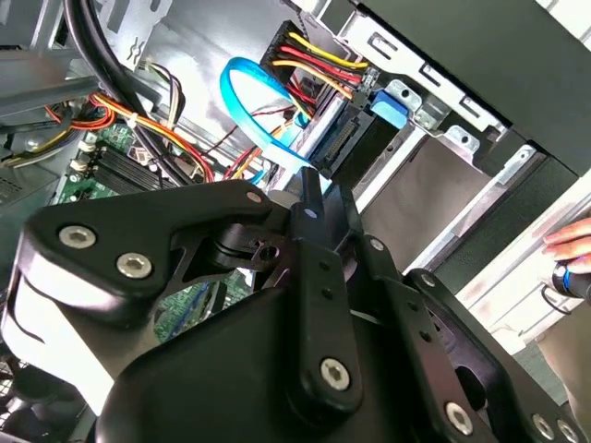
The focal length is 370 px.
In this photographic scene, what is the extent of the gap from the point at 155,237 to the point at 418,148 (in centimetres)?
27.6

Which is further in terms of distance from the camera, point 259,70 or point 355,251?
point 259,70

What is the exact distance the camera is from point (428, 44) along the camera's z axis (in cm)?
13.7

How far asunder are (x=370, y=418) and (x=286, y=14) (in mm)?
294

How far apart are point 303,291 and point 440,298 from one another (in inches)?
2.12

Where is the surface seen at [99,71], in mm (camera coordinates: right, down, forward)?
(-110, -84, 204)

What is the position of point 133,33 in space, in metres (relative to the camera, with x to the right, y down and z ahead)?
(-0.107, -0.124, 0.241)

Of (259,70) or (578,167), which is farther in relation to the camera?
(259,70)

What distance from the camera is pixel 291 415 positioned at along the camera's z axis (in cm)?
6.1

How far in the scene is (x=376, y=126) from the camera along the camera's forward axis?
171mm

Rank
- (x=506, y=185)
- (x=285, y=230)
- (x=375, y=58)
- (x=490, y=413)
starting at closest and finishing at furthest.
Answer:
1. (x=490, y=413)
2. (x=285, y=230)
3. (x=375, y=58)
4. (x=506, y=185)

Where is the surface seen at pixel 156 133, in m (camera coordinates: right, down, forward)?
(-0.095, -0.060, 0.251)

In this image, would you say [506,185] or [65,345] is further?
[506,185]

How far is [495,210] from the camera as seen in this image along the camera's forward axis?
0.166 meters

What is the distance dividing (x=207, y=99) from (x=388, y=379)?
29.2 centimetres

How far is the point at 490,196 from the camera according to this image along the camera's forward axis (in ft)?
0.555

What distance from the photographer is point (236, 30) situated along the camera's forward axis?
0.954 feet

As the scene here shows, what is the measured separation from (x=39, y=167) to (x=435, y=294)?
1.210 feet

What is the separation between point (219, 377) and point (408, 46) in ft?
0.446

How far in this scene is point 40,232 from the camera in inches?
2.65

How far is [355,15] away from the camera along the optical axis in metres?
0.138

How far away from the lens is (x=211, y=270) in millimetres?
112

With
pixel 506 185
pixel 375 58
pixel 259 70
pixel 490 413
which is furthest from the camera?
pixel 259 70
